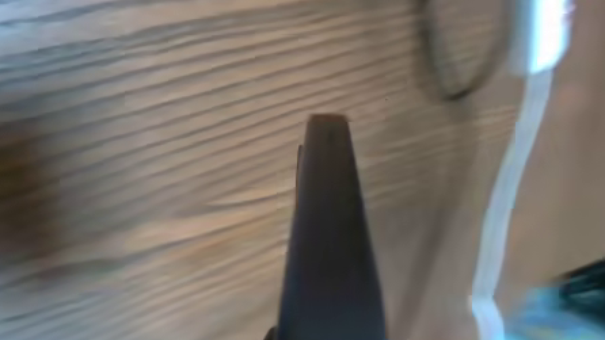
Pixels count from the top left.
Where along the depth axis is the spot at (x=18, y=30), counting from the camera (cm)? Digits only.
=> 13.8
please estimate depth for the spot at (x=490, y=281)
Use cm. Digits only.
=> 61.9
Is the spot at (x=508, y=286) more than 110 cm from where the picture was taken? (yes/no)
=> No.
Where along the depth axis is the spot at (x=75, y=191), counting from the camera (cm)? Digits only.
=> 16.1
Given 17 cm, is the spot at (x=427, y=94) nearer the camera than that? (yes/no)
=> No.
